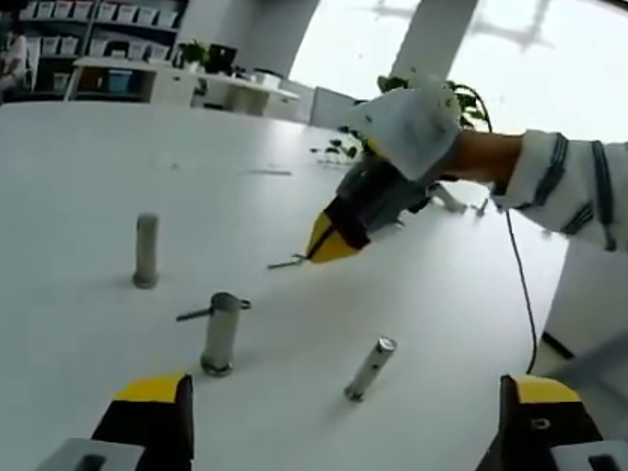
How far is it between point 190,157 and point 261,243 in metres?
0.303

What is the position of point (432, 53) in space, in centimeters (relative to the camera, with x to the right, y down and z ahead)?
(106.1, -169.2, 243.8)

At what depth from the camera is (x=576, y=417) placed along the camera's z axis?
0.059m

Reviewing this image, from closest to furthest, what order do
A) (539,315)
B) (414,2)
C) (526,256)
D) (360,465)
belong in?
(360,465)
(539,315)
(526,256)
(414,2)

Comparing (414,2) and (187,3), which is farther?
(187,3)

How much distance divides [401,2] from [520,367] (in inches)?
146.48

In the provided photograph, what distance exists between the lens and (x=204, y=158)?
23.07 inches

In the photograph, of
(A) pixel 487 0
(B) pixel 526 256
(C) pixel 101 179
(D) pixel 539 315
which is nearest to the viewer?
(C) pixel 101 179

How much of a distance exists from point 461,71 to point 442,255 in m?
2.501

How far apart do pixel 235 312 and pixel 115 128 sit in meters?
0.646

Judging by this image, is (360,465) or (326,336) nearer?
(360,465)

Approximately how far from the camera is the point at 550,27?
1620mm

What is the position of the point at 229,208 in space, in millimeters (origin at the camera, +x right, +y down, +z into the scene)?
(-121, -39, 443)

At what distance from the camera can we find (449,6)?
2.229 m

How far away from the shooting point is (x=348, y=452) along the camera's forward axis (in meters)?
0.182

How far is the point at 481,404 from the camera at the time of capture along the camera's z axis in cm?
24.7

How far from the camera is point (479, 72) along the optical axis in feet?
7.116

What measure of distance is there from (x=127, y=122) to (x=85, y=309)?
0.633m

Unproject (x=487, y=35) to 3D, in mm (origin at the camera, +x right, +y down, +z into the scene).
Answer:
(1455, -1756, 2052)

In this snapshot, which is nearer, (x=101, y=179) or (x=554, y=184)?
(x=554, y=184)

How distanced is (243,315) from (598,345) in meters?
0.372

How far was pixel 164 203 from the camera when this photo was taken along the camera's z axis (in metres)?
0.396

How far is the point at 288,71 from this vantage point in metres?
4.196
